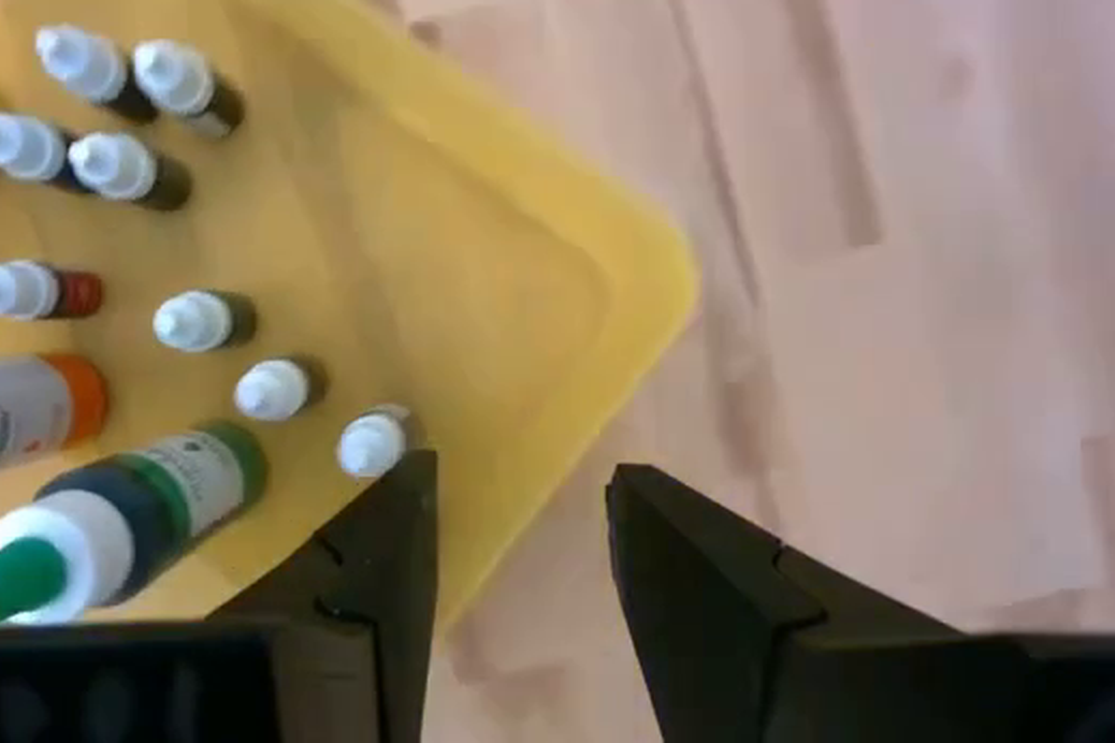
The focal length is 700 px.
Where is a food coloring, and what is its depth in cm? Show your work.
Position in the image: (205, 318)
Edge pixels: (205, 290), (205, 351)
Span in pixels = 351 - 290 = 61 px
Actual span ≈ 1.8 cm
Distance = focal length * actual span / span in pixels = 700 * 1.8 / 61 = 20.7 cm
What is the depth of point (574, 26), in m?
0.227
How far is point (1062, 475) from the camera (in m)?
0.227
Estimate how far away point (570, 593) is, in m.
0.239
